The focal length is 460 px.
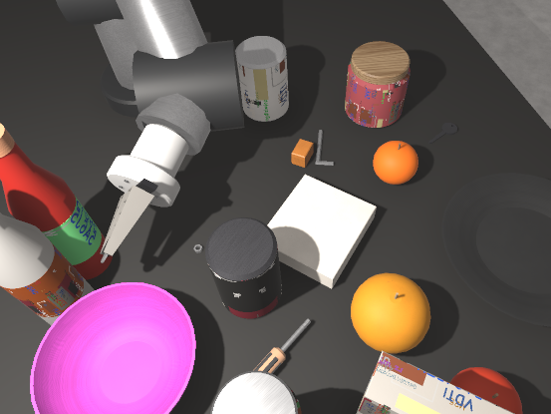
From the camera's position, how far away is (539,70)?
1.965 m

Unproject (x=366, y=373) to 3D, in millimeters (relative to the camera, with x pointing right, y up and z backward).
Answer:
(98, -180, -496)

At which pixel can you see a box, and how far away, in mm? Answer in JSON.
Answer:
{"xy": [320, 229], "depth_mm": 569}

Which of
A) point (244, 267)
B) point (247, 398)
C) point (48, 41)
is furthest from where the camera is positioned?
point (48, 41)

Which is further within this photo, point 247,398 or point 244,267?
point 244,267

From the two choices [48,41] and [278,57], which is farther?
[48,41]

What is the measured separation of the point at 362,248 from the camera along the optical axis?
582 millimetres

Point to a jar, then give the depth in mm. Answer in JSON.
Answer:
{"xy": [377, 84], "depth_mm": 626}

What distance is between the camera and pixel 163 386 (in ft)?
1.630

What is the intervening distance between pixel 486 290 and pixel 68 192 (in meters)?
0.477

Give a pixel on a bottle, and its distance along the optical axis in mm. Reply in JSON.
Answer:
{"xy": [42, 200], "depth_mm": 461}

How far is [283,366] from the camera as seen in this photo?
506 mm

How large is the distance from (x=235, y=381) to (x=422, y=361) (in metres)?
0.235

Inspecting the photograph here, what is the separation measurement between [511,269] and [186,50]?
467mm

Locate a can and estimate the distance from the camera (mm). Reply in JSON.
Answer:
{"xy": [263, 78], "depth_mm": 643}

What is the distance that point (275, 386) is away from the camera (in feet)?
1.193

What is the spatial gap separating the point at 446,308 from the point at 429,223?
0.116m

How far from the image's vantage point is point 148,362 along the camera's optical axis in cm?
51.4

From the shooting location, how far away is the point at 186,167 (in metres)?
0.675

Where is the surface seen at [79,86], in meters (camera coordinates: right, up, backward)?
(-0.337, 0.208, -0.792)

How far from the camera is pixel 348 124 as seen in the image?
706 mm
